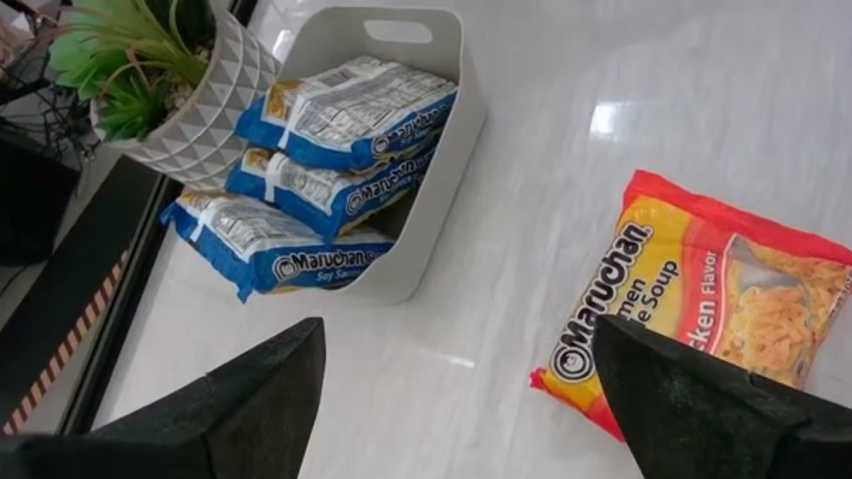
Q: So that the arms' paths don't cross, which object should the right-hand arm in the image handle, the orange-red Maruchan noodle packet at (737, 284) or the round logo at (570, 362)?
A: the orange-red Maruchan noodle packet
Q: Gust hitting the round logo on its centre-facing side: would it move right or left in the photo?
A: right
